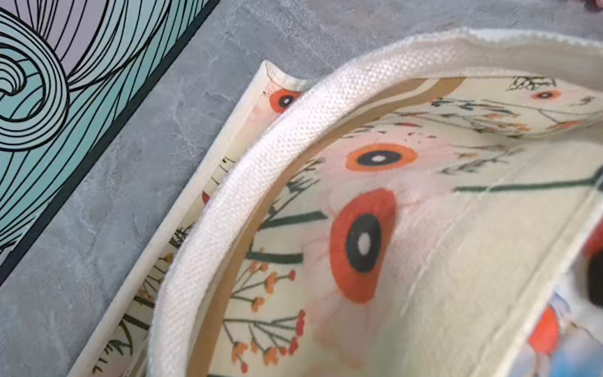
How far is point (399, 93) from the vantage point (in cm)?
19.5

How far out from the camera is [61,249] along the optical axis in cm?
52.4

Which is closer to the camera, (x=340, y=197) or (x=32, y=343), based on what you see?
(x=340, y=197)

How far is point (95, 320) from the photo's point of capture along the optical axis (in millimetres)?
473

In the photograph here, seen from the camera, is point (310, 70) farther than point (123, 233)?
Yes

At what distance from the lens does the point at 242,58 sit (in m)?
0.61

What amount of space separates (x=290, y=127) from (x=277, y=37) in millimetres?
458

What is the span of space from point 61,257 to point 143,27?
0.915 feet

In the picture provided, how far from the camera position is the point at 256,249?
181 millimetres

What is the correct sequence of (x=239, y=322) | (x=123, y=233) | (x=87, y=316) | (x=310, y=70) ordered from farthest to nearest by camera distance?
(x=310, y=70)
(x=123, y=233)
(x=87, y=316)
(x=239, y=322)

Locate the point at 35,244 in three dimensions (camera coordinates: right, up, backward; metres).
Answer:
(-0.270, -0.059, -0.538)

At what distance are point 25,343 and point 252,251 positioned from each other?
1.319ft

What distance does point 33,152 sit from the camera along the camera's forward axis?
0.57m

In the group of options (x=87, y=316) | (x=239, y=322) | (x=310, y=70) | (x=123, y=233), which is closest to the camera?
(x=239, y=322)

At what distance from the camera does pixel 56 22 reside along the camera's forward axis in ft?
1.84

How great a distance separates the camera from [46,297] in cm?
50.1

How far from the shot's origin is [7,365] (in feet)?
1.56

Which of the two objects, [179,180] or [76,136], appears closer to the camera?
[179,180]

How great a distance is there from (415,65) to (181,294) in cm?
11.5

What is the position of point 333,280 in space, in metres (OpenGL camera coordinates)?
(0.012, -0.031, -0.162)

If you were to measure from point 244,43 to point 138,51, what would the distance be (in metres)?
0.13

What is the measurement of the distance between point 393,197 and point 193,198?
15.06 inches

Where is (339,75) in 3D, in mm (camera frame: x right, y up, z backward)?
(16, 39, -183)
